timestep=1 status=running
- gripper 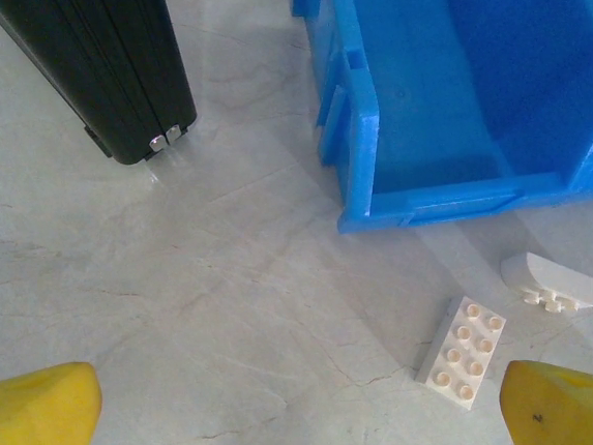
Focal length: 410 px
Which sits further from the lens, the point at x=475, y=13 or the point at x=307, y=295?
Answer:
the point at x=475, y=13
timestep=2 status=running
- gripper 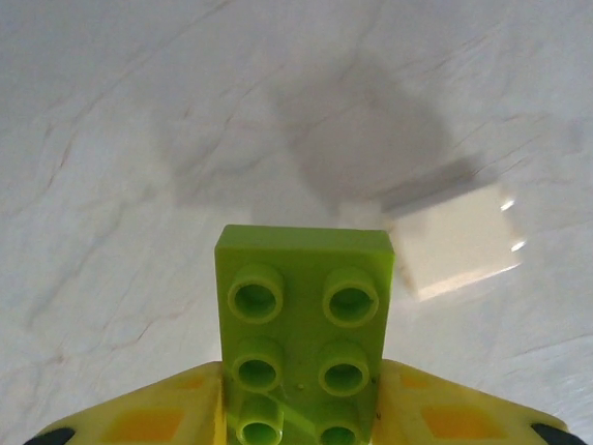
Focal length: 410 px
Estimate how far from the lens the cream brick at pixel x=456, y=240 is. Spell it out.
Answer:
six inches
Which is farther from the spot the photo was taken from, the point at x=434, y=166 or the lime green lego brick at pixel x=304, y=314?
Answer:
the point at x=434, y=166
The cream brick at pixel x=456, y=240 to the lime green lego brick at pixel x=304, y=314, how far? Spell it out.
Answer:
three inches
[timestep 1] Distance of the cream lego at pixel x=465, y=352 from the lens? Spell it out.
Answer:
ten inches
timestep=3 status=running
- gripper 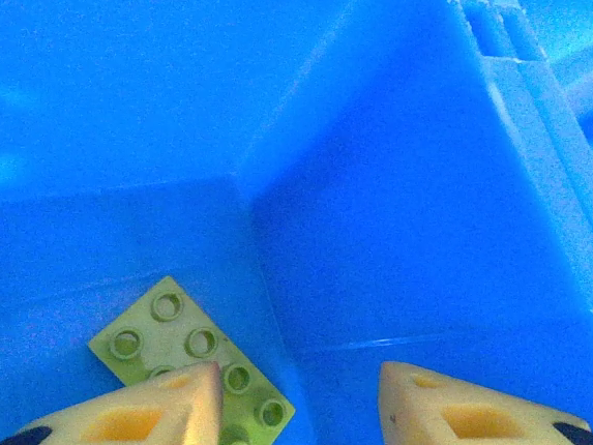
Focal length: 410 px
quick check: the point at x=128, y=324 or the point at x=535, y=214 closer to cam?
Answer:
the point at x=535, y=214
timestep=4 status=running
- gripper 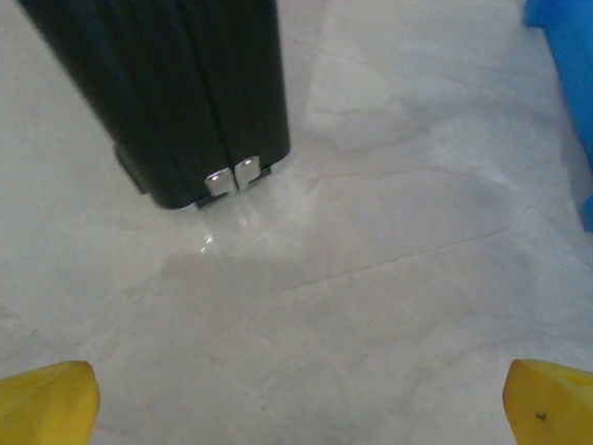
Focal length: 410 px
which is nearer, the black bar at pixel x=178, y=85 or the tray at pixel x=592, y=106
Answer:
the black bar
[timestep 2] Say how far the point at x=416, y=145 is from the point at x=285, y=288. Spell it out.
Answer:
four inches
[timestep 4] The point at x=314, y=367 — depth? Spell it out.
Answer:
six inches
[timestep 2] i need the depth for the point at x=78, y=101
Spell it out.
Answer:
six inches
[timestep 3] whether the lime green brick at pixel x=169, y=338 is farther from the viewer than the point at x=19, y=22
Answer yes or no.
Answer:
yes
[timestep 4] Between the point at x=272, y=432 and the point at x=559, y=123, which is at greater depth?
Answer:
the point at x=559, y=123
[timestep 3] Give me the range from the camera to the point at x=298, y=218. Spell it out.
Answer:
five inches
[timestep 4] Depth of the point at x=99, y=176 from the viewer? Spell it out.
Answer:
eight inches
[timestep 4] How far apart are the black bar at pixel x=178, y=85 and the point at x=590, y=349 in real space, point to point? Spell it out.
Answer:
seven inches
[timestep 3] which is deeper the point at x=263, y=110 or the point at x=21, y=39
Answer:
the point at x=263, y=110
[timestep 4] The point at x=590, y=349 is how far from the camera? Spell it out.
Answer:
six inches
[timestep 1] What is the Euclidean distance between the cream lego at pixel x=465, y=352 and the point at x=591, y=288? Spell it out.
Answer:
four inches
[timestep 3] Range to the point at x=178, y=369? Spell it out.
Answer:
three inches
